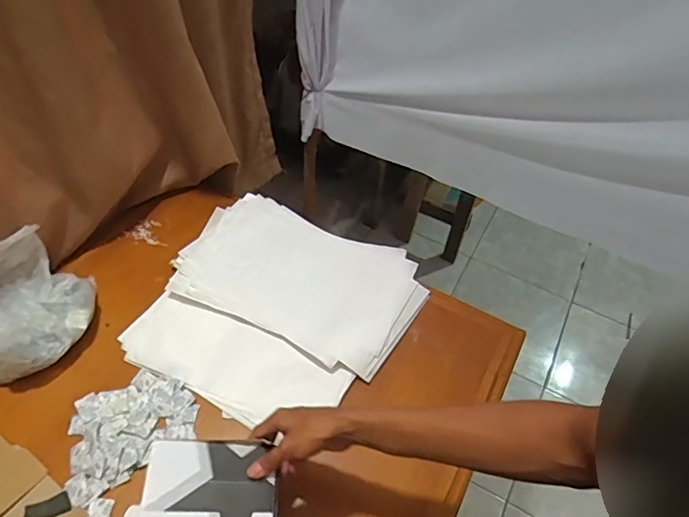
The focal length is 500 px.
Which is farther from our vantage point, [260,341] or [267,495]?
[260,341]

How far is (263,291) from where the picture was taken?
900 millimetres

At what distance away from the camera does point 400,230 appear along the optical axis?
2090 millimetres

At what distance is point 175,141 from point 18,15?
1.151 ft

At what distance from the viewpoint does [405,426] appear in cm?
53.4

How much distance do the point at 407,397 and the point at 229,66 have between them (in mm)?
722

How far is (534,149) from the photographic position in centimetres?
102.4

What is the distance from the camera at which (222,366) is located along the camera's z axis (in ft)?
2.653

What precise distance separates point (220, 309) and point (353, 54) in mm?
655

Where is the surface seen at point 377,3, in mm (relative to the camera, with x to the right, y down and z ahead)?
(66, -511, 1007)

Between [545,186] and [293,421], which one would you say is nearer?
[293,421]

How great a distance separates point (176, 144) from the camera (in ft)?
3.161

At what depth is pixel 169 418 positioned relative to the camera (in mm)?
751

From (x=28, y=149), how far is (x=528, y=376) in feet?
5.137

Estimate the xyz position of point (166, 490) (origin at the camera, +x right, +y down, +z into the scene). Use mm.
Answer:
(-201, 262, 566)

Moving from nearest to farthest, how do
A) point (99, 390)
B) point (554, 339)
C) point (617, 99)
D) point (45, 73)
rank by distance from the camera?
point (45, 73) < point (99, 390) < point (617, 99) < point (554, 339)

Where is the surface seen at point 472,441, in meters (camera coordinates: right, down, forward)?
(0.128, 0.184, 0.506)

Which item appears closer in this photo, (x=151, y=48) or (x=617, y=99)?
(x=151, y=48)

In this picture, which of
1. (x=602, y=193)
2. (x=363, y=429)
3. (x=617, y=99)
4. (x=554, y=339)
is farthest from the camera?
(x=554, y=339)

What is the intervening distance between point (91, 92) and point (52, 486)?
1.911 ft

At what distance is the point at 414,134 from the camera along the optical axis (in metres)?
1.134

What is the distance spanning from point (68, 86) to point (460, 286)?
148.4 cm

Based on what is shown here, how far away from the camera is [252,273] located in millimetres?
931
